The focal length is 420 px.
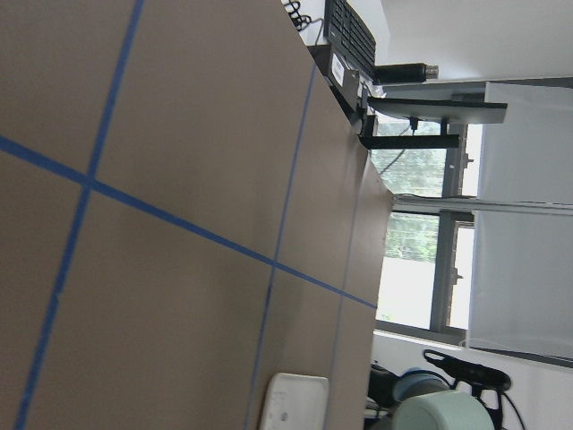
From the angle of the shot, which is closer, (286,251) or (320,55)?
(286,251)

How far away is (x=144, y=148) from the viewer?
443 millimetres

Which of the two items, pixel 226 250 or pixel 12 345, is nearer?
pixel 12 345

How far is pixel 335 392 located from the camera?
1080mm

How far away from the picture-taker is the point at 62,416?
38.2 centimetres

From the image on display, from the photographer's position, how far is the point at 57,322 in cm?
37.1

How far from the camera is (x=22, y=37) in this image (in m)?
0.322

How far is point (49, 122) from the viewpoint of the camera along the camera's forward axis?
0.348 metres

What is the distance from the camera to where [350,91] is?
1.150 m

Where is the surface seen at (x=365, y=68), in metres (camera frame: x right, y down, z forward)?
(0.262, -0.490, 1.375)

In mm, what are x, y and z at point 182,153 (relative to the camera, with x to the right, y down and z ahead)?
(-125, -75, 496)

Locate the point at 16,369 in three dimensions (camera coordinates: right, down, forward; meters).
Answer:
(-0.223, 0.126, 0.341)

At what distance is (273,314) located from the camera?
0.746 meters

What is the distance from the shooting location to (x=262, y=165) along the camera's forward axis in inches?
26.16

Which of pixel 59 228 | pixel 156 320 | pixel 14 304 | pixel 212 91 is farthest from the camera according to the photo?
pixel 212 91

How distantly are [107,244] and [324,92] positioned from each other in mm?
592

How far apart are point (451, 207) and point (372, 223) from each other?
0.310m

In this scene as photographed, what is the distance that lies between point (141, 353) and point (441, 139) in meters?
1.048

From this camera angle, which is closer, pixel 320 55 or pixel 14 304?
pixel 14 304

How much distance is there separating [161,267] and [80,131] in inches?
7.04

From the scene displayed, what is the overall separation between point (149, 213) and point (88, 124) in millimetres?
116

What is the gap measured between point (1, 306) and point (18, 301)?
13mm

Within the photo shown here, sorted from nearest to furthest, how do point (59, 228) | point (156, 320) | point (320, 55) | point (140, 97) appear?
point (59, 228), point (140, 97), point (156, 320), point (320, 55)
